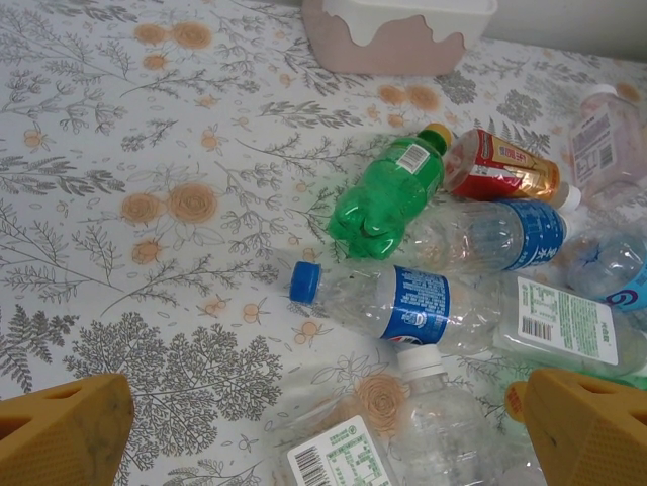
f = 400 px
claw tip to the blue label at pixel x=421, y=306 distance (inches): 8.0
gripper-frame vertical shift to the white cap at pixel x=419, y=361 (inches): down by 4.9
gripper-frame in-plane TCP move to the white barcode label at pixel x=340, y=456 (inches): right by 0.4 and down by 5.9
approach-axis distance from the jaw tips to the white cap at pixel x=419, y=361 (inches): 5.8
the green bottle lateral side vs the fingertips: right
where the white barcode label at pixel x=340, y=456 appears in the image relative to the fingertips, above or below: below
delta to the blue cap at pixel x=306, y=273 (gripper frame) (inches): left by 0.5, down by 2.9 and forward by 7.2
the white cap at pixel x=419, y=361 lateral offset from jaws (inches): right by 2.6
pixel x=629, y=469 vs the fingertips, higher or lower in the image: lower
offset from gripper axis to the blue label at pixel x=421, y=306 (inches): right by 2.7 and down by 3.5
